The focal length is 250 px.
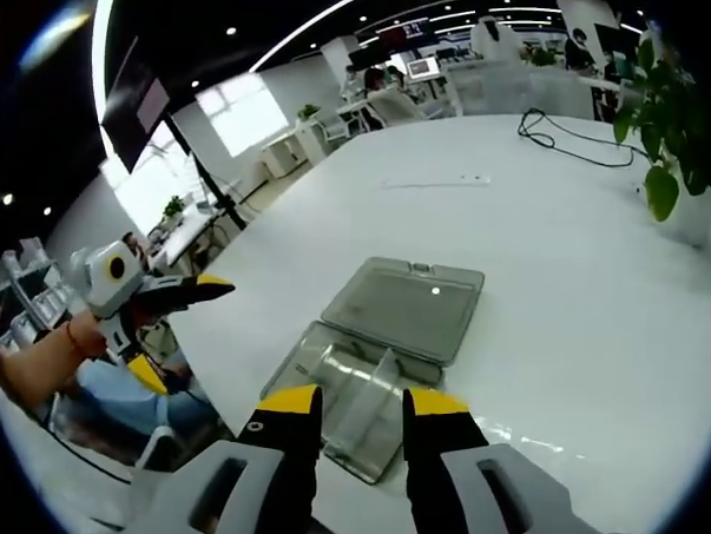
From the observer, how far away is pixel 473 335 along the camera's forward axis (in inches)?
9.21

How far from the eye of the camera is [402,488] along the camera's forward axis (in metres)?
0.150

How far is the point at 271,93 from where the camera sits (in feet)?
14.777

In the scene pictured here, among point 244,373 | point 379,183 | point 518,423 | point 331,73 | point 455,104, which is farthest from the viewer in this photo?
point 331,73

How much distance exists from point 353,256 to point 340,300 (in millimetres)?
128

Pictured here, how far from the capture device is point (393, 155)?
0.723 m

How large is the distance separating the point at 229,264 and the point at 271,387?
19.93 inches

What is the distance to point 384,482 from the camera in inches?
6.28

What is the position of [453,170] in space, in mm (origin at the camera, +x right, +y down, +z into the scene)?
(219, -221, 503)

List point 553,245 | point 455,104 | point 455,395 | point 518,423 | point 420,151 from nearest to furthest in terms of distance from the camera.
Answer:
point 518,423 → point 455,395 → point 553,245 → point 420,151 → point 455,104

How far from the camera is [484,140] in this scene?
22.47 inches

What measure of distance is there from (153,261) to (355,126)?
10.125ft

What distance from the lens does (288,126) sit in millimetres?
4971

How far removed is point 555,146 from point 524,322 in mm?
530

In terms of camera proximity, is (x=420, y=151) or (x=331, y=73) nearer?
(x=420, y=151)

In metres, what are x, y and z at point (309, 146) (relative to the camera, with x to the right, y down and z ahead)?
(-0.749, -1.946, 3.656)

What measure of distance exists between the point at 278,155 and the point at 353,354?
488.6 cm

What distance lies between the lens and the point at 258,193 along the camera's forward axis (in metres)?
4.529

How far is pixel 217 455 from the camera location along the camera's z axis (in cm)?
4.7

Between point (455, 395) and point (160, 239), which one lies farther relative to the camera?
point (160, 239)

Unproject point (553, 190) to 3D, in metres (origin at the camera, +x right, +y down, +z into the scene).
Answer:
(0.351, -0.142, 0.326)

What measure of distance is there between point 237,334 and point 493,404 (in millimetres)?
408

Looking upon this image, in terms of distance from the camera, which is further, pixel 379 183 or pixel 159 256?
pixel 159 256
